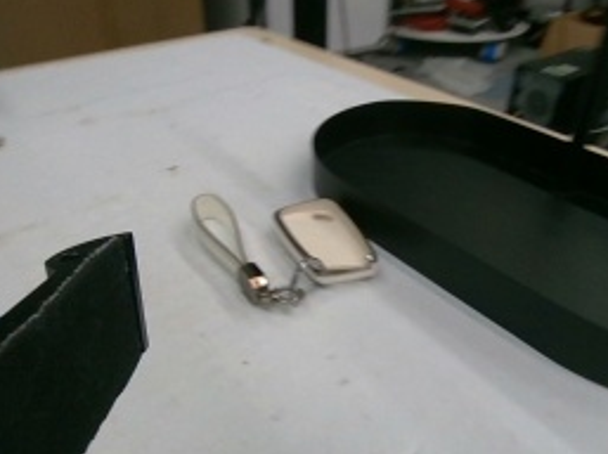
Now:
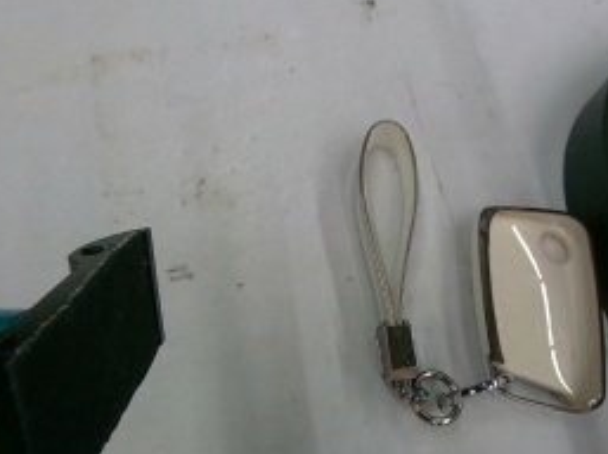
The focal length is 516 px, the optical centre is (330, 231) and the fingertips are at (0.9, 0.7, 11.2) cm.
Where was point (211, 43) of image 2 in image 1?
[78, 209]
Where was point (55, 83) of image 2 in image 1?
out of view
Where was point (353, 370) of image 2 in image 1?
[233, 309]
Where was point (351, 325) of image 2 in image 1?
[223, 292]
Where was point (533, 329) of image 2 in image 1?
[325, 247]
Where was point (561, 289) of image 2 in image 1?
[335, 231]
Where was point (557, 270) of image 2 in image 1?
[328, 224]
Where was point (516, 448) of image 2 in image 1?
[349, 305]
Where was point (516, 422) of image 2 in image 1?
[343, 296]
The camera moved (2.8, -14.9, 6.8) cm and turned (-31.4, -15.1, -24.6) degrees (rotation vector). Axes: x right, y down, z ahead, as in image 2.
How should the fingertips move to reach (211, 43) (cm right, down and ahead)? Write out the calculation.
Same point in image 1: (78, 209)
Lens distortion: small
Corrected for the turn = (78, 209) rotated by (31.4, 15.1, 24.6) degrees = (292, -189)
Disparity in y = -189 - 43 = -232 px
Pixels from centre = -189 - 231 = -420 px
Depth = (focal length × move down - pixels from centre × move ahead) / disparity = (516 × (-14.9) - (-420) × 6.8) / (-232) = (-7688.4 - (-2856)) / (-232) = -4832.4 / (-232) = 20.8 cm
Right of the camera = (x - centre x) × depth / focal length = (211 - 330) × 20.8 / 516 = -4.8 cm
Down from the camera = (y - centre y) × depth / focal length = (43 - 231) × 20.8 / 516 = -7.6 cm
From the fingertips = (right, down, depth) - fingertips = (-4.8, -7.6, 20.8) - (0.9, 0.7, 11.2) = (-5.7, -8.3, 9.6) cm
Is that point where the fingertips would close? no
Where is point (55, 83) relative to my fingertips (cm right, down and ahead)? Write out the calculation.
Same point in image 1: out of view, so can't triangulate
Depth by eye ≈ 19.7 cm
Right of the camera = (x - centre x) × depth / focal length = (55 - 330) × 19.7 / 516 = -10.5 cm
Down from the camera = (y - centre y) × depth / focal length = (83 - 231) × 19.7 / 516 = -5.7 cm
From the fingertips = (right, down, depth) - fingertips = (-10.5, -5.7, 19.7) - (0.9, 0.7, 11.2) = (-11.4, -6.4, 8.5) cm
Is that point where the fingertips would close? no
